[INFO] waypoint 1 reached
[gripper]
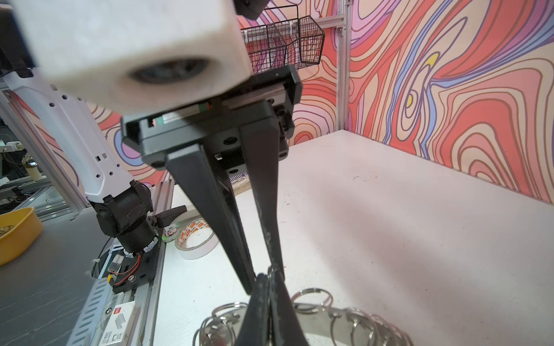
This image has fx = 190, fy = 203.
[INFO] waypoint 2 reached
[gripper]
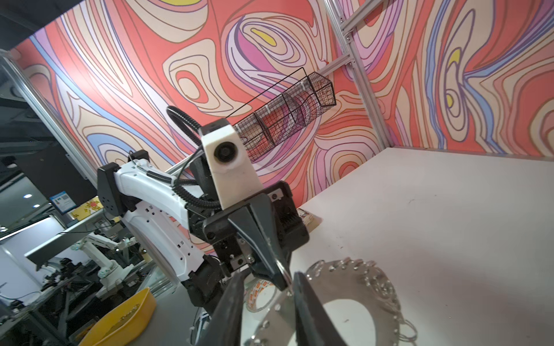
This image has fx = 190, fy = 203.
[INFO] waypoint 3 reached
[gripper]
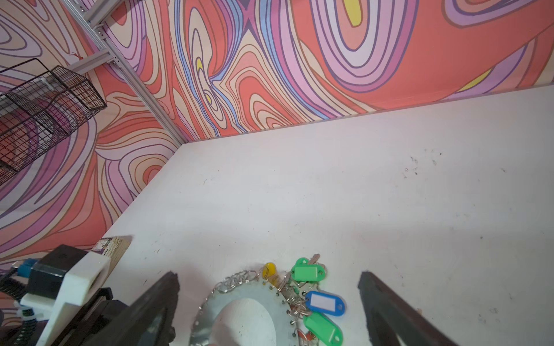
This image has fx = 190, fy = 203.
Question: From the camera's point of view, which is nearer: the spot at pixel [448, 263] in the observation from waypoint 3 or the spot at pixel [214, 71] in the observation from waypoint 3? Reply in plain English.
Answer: That would be the spot at pixel [448, 263] in the observation from waypoint 3.

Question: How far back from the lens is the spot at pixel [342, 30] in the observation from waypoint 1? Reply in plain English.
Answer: Roughly 70.1cm.

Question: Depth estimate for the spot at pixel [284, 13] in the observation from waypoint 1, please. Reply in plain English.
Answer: 62.0cm, roughly.

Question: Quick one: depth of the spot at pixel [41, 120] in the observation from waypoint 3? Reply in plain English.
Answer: The depth is 50.7cm.

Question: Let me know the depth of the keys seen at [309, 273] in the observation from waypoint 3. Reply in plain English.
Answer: Around 28.7cm.

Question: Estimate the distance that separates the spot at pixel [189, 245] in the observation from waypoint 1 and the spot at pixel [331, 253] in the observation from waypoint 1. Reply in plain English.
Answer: Somewhere around 28.7cm.

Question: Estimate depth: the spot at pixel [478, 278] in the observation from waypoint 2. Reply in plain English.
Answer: Roughly 28.9cm from the viewpoint.

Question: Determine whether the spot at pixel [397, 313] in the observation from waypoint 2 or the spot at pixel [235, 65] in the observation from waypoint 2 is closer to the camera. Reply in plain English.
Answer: It looks like the spot at pixel [397, 313] in the observation from waypoint 2 is nearer.

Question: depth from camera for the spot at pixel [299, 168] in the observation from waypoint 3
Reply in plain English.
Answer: It's roughly 45.4cm from the lens.

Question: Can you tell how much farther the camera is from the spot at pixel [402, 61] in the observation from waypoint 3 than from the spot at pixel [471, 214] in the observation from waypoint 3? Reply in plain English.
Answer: 16.7cm.

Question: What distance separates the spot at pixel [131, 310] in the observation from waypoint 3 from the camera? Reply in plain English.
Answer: The depth is 6.8cm.

